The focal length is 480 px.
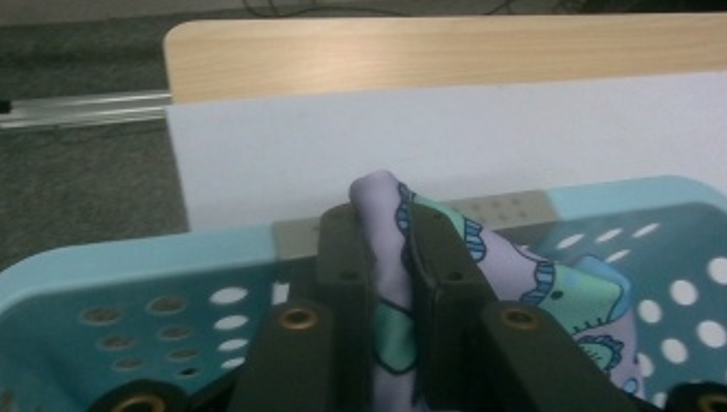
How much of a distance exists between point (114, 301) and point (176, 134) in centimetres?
13.9

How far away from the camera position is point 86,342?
0.374ft

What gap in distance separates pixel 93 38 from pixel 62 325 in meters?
1.317

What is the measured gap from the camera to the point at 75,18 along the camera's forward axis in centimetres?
120.0

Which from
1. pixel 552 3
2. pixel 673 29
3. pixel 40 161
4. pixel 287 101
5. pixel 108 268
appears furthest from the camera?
pixel 552 3

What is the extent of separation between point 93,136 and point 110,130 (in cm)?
3.9

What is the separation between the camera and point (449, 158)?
0.259 m

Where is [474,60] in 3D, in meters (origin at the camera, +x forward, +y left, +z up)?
(0.356, -0.081, 0.107)

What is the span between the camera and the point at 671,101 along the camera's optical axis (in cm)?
33.9

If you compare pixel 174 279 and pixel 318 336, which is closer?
pixel 318 336

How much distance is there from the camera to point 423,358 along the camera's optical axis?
8.4 centimetres

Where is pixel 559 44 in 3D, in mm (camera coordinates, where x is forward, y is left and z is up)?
(394, -157, 130)

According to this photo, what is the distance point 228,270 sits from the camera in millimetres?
109

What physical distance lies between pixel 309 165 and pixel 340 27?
0.154 metres

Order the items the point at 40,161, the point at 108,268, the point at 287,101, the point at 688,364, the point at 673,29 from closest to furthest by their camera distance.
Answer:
the point at 108,268 → the point at 688,364 → the point at 287,101 → the point at 673,29 → the point at 40,161

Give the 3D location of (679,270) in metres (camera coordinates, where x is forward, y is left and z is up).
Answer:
(0.167, -0.108, -0.022)

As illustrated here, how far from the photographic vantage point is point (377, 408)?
0.084 m

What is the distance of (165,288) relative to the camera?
0.349 feet

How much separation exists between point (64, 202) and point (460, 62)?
0.858 m

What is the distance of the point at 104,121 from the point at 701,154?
1.075 m

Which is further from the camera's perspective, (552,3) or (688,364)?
(552,3)

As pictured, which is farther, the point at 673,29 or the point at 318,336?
the point at 673,29

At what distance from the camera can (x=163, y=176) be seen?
0.985m
